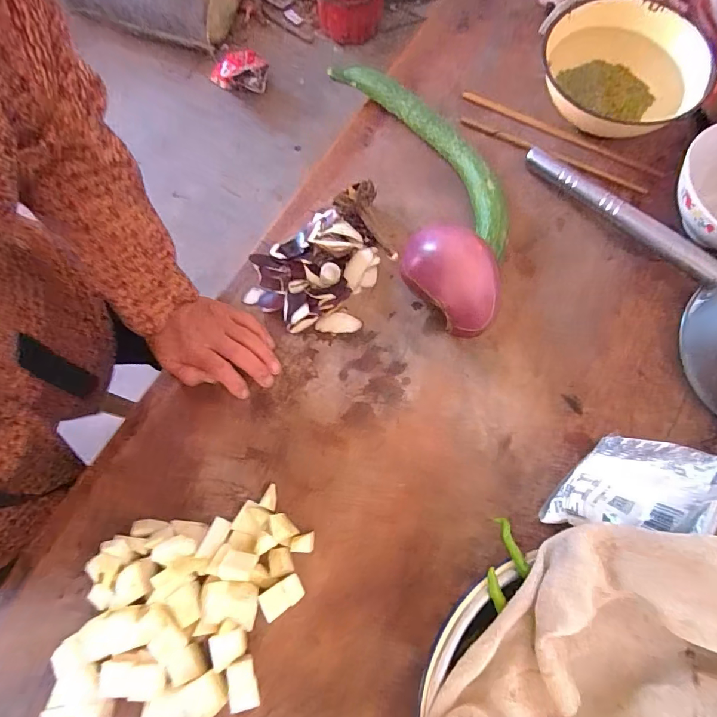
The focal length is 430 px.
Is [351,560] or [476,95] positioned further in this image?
[476,95]

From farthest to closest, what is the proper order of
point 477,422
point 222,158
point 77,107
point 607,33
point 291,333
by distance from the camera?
point 222,158, point 607,33, point 291,333, point 477,422, point 77,107

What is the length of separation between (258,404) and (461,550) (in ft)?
0.787

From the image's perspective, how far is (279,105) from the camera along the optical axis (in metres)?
1.356

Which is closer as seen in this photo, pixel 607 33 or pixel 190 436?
pixel 190 436

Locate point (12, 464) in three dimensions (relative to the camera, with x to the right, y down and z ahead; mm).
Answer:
(-361, 114, 443)

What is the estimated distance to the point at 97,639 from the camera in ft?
1.078

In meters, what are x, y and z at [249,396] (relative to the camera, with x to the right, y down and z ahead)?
(-0.110, 0.042, 0.434)

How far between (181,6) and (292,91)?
34.0 cm

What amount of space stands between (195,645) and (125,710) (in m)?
0.077

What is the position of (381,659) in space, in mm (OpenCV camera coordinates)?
(20, 261, 347)

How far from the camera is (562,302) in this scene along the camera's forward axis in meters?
0.457

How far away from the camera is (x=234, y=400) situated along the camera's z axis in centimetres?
43.2

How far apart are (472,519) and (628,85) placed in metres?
0.516

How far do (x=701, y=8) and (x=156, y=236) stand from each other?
2.346 feet

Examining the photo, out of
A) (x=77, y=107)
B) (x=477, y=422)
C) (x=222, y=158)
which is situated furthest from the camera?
(x=222, y=158)

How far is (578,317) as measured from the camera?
1.479 feet

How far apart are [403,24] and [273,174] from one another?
0.723 m

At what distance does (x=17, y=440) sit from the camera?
1.456ft

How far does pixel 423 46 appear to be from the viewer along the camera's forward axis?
619 millimetres

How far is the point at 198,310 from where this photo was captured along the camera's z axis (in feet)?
1.453

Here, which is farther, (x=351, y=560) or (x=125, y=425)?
(x=125, y=425)

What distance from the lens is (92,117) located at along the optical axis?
34.6 cm
